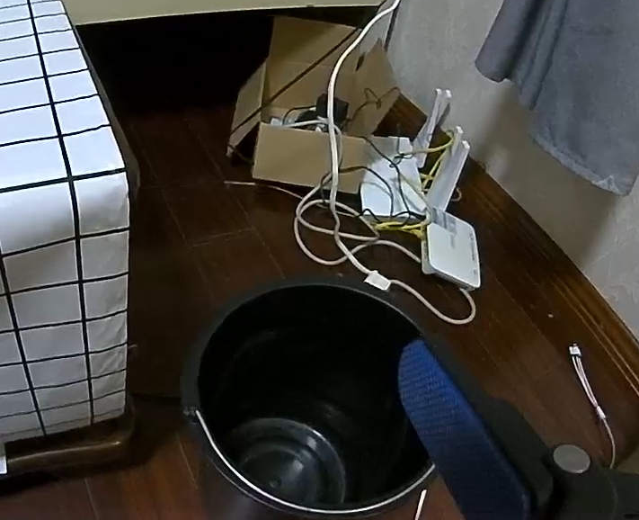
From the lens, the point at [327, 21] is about 107.5 centimeters away.
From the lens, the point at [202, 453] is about 38.8 centimeters away.
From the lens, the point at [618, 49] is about 55.2 centimeters away.
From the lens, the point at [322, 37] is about 106.7 centimeters away.
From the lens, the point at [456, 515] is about 63.6 centimeters away.
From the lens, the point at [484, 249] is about 98.8 centimeters away.
